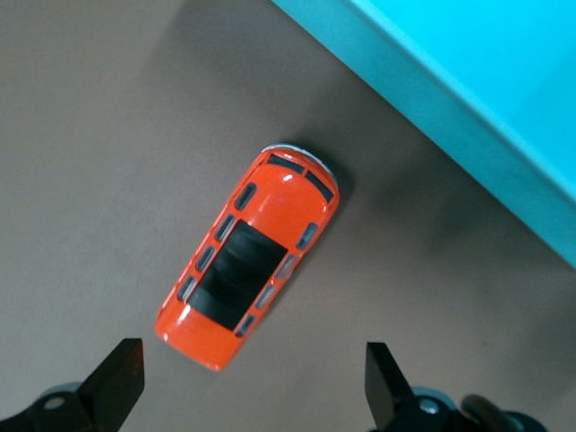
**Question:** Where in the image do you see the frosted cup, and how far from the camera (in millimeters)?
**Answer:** I don't see the frosted cup anywhere in the frame.

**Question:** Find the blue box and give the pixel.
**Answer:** (456,103)

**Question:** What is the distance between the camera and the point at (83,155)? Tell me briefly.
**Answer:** Somewhere near 225 mm.

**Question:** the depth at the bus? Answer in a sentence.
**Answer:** The bus sits about 181 mm away.

